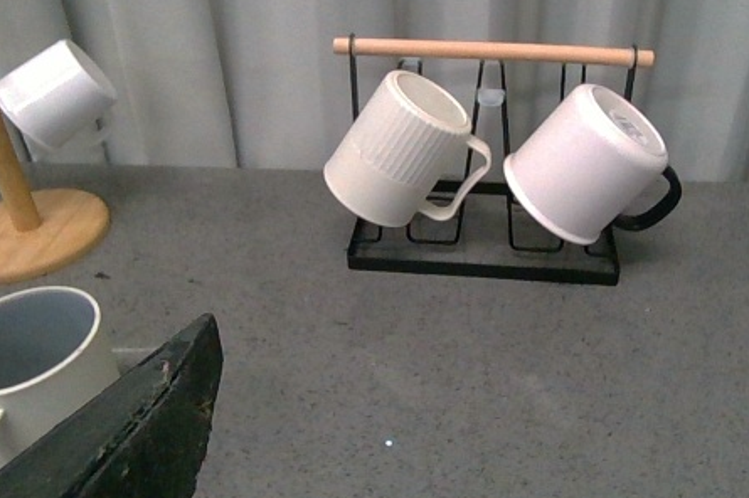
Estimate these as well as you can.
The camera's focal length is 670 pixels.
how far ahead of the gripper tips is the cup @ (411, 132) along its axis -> Around 0.352 meters
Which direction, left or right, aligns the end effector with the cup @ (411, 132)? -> Left
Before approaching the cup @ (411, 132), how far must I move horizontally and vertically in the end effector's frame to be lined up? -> Left by 0.022 meters, down by 0.138 meters
